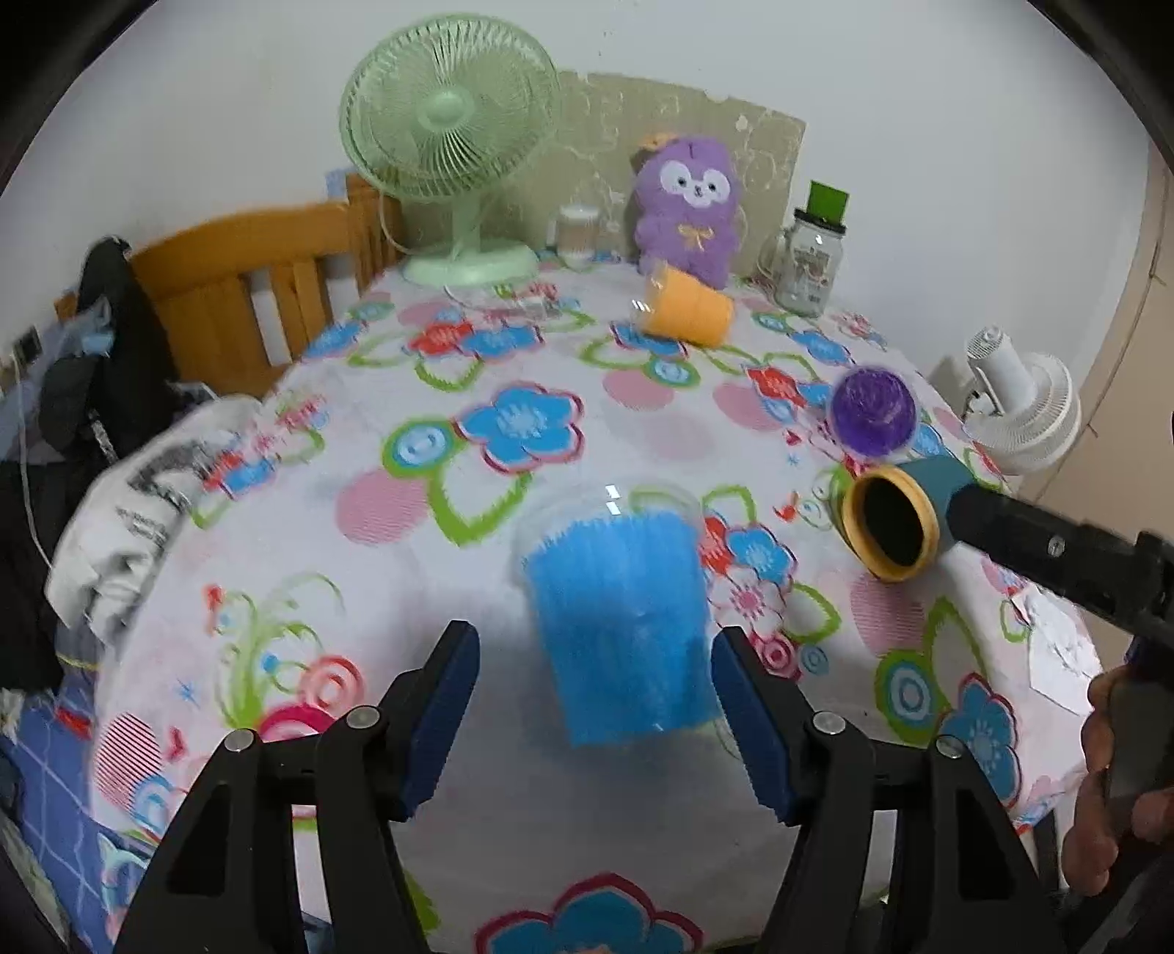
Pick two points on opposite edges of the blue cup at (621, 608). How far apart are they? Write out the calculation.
Real span ≈ 7.1 cm
Edges: (602, 516), (649, 734)
Span in the image = √((649 − 602)² + (734 − 516)²) = 223 px
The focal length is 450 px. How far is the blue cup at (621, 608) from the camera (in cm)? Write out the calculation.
Distance from the camera = focal length × real span ÷ span in the image = 450 × 7.1 ÷ 223 = 14.3 cm
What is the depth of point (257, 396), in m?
0.673
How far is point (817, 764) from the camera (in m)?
0.065
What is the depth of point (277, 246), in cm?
47.4
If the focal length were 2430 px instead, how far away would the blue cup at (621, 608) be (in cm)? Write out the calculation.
Distance from the camera = focal length × real span ÷ span in the image = 2430 × 7.1 ÷ 223 = 77.4 cm
